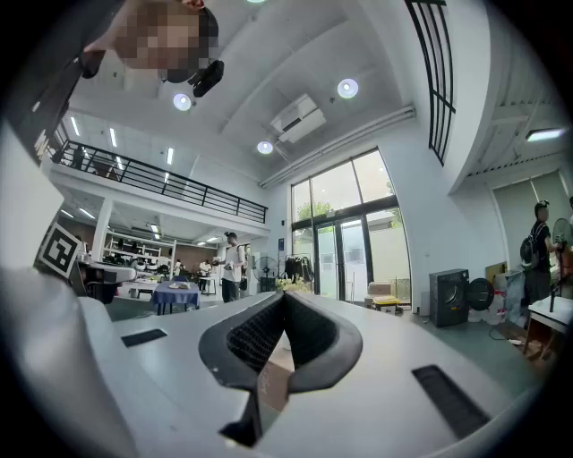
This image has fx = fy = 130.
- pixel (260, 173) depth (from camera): 5.70 metres
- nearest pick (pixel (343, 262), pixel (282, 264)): pixel (343, 262)
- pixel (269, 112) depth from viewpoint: 3.61 metres
